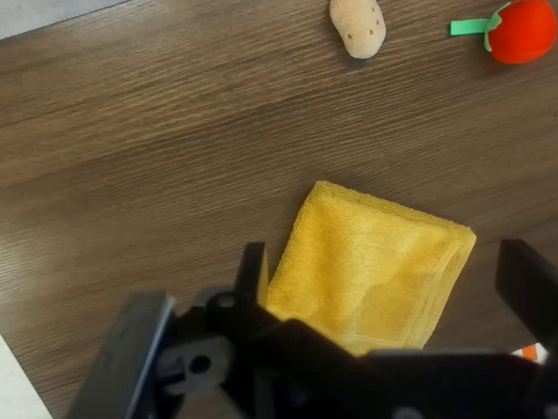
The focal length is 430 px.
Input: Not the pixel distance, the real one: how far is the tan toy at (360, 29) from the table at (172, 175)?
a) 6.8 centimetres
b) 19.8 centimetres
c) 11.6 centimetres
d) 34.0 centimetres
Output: b
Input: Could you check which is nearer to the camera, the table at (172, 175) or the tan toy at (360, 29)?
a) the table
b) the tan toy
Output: b
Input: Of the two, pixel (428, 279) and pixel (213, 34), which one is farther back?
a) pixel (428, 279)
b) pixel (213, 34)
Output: a
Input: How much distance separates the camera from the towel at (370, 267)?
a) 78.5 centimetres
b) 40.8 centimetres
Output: b
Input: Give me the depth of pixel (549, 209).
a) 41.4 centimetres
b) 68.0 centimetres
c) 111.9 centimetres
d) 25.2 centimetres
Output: a
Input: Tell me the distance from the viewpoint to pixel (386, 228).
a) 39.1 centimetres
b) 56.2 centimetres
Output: a
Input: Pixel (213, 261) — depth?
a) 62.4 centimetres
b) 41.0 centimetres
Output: b
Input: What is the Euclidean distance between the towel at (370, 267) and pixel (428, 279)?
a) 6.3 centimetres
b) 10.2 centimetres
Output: a
